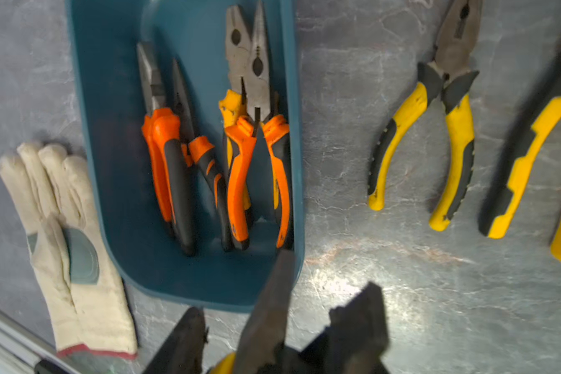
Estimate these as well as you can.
Q1. The cream work glove located at x=44, y=176 is on the left or the right of the end effector?
A1. Left.

Q2. gripper pushed 19 in where it points... still short of the cream work glove located at x=44, y=176? True or false?
A2. False.

